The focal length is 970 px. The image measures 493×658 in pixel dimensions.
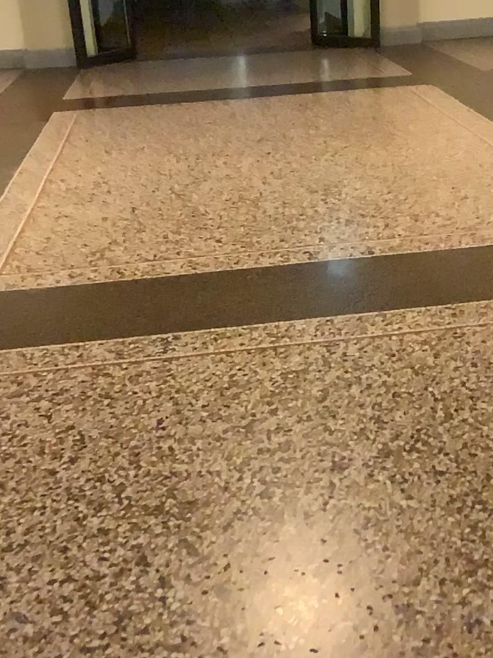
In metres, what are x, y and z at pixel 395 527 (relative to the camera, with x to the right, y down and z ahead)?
(0.31, 0.41, 2.00)

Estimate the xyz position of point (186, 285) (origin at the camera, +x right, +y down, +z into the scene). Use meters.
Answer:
(-0.21, -0.15, 3.38)

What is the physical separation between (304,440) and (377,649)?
2.44 feet

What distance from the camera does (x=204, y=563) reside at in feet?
6.39

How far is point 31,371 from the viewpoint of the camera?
2843 mm

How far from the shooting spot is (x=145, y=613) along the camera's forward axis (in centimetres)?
182

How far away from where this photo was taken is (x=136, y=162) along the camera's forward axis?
193 inches

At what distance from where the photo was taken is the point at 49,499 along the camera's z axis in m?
2.21

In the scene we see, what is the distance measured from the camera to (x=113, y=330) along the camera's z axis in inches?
121

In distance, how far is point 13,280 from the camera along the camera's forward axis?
3598 mm

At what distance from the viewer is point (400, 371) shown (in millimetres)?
2655

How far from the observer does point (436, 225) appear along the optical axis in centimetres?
380

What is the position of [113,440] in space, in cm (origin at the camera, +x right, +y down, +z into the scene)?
(-33, 28, 244)
